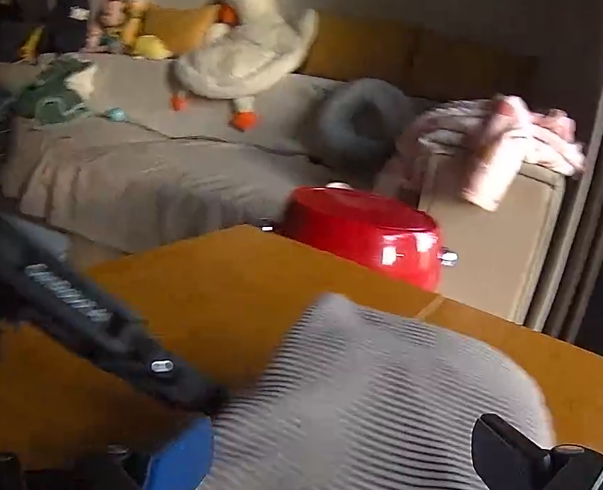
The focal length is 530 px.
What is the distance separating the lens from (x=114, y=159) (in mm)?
1411

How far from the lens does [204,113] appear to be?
189.6 centimetres

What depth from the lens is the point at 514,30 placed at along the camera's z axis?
5.179 ft

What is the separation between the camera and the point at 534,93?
1573 mm

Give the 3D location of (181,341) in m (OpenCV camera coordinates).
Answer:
(-0.093, 0.073, 0.393)

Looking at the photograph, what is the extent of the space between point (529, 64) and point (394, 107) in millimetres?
500

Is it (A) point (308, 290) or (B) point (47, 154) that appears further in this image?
(B) point (47, 154)

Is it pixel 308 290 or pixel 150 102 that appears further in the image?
pixel 150 102

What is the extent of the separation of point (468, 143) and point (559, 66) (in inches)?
35.14

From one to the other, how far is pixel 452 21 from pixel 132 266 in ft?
5.127

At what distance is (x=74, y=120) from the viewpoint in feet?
6.004

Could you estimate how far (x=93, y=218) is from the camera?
1.399m

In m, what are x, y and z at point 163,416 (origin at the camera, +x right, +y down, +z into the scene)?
(-0.086, 0.103, 0.304)

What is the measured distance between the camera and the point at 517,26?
1.572 meters

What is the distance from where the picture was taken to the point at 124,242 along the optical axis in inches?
53.38

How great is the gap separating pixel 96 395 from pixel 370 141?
4.471ft

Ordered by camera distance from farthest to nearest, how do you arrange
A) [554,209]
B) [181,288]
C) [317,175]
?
[317,175]
[554,209]
[181,288]

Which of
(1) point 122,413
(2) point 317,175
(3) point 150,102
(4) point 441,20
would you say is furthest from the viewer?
(3) point 150,102

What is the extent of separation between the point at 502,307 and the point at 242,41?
4.674 ft

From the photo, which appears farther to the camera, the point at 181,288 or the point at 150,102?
the point at 150,102

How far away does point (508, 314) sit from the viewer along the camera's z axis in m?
0.944

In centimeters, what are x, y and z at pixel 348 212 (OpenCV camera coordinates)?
(6.6, -4.6, 74.3)

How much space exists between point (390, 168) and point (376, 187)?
54 mm
